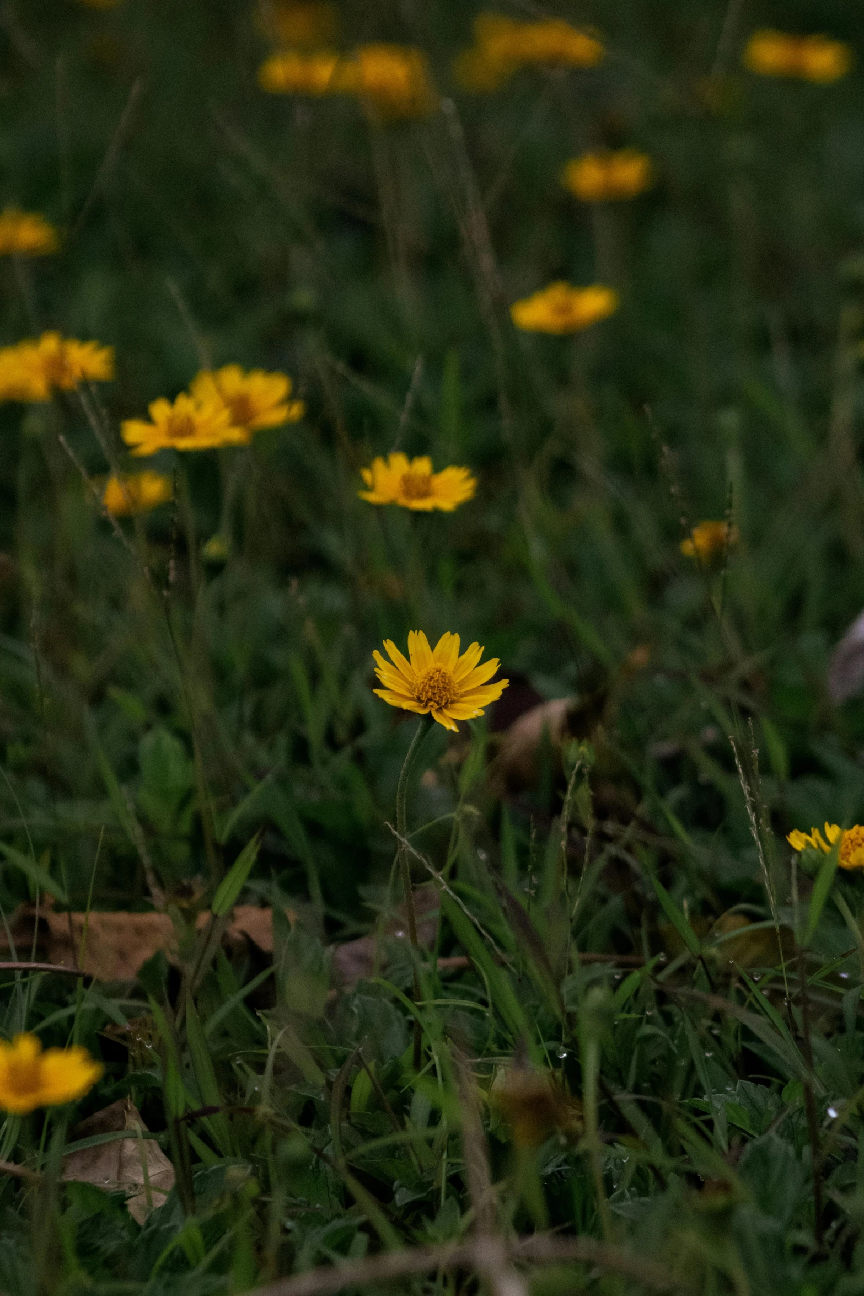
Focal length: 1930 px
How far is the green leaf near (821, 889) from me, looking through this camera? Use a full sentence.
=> In camera coordinates, the green leaf near (821, 889) has a depth of 35.3 cm.
